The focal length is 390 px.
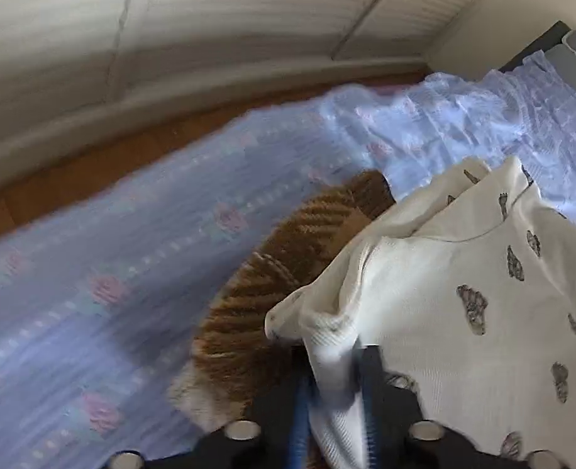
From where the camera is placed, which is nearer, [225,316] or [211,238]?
[225,316]

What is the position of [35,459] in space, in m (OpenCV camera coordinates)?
(-0.121, 0.098, 0.127)

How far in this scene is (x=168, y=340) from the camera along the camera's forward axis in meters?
0.187

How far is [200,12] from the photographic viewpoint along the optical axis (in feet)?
2.476

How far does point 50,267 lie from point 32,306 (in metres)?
0.026

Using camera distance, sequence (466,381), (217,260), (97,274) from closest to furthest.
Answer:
1. (466,381)
2. (97,274)
3. (217,260)

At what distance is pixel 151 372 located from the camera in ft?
0.571

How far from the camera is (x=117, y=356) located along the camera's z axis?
17.0cm

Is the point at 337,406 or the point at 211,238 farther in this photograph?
the point at 211,238

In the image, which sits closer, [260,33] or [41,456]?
[41,456]

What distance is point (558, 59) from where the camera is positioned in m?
1.248

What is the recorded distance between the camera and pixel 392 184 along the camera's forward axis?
332 millimetres

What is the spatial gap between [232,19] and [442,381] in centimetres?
94.8

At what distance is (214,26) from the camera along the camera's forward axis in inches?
32.57

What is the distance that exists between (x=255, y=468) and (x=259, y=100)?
120.9 centimetres

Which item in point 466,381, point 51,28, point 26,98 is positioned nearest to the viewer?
point 466,381

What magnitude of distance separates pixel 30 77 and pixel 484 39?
2014mm

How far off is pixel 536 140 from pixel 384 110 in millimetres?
499

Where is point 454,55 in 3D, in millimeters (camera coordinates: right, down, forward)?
(880, -1004, 1829)

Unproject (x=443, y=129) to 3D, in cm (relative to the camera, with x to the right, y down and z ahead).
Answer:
(19.5, -13.7, 45.5)

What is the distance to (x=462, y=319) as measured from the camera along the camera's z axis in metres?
0.150

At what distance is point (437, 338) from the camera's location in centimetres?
14.0

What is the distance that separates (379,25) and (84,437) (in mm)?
1567
